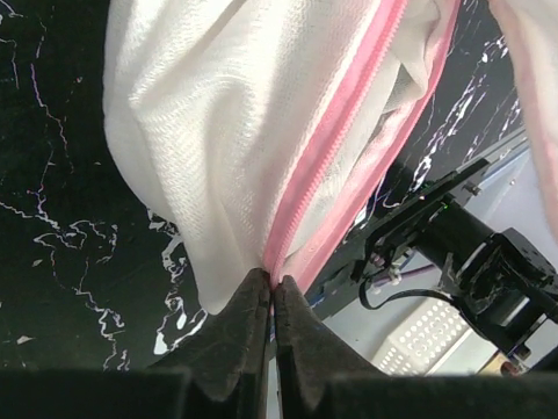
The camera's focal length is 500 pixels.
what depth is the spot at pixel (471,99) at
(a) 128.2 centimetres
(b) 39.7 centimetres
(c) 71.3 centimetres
b

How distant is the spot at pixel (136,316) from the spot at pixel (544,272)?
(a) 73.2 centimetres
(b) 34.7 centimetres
b

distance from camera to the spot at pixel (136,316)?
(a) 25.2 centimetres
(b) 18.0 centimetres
a

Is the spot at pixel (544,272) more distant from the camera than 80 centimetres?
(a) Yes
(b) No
b

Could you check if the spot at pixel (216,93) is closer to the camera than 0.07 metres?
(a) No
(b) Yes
a

